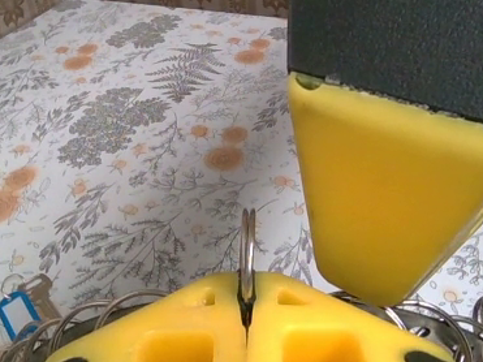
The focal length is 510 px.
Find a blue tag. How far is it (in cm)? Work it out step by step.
Pixel: (16, 310)
Edge pixels: (3, 322), (33, 307)
Span in the image = √((33 − 3)² + (322 − 307)²) = 34 px
Actual span ≈ 2.3 cm
Distance from the camera = focal length × actual span / span in the image = 510 × 2.3 / 34 = 34.5 cm
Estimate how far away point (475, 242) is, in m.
0.402
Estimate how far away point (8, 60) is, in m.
0.723
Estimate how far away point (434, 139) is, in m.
0.067
